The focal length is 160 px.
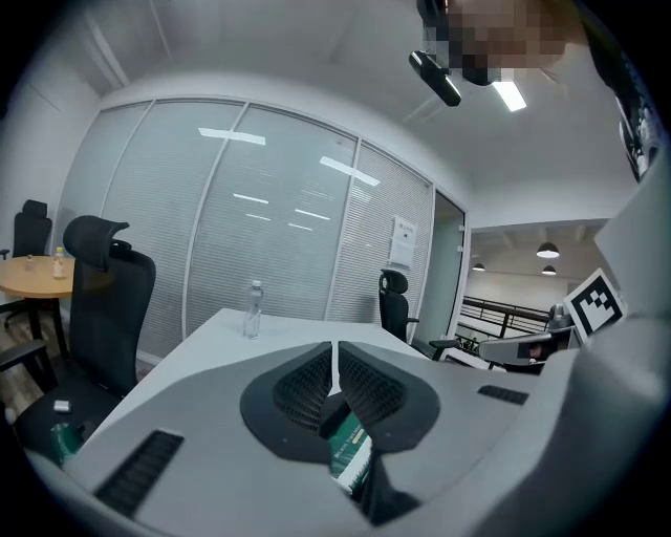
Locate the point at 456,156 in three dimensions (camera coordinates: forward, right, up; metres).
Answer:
(1.889, 2.036, 1.822)

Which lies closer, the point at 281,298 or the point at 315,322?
the point at 315,322

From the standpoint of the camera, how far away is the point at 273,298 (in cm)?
112.4

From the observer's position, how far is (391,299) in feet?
3.469

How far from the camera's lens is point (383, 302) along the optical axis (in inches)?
49.52

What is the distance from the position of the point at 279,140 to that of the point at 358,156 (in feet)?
2.368

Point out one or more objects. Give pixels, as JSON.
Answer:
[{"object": "tissue pack", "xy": [346, 456]}]

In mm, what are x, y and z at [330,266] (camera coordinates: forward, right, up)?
(1268, -18, 2)

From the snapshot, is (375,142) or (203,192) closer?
(203,192)

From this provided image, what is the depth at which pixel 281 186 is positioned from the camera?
43.53 inches

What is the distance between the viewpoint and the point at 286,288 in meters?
1.157

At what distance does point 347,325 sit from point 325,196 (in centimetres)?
99.5

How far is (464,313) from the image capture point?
2.200m

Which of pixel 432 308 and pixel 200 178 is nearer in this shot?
pixel 200 178

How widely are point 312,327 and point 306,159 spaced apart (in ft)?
4.165

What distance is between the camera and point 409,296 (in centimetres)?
159.2

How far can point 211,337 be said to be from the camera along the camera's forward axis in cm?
47.4

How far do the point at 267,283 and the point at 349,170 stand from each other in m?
1.190
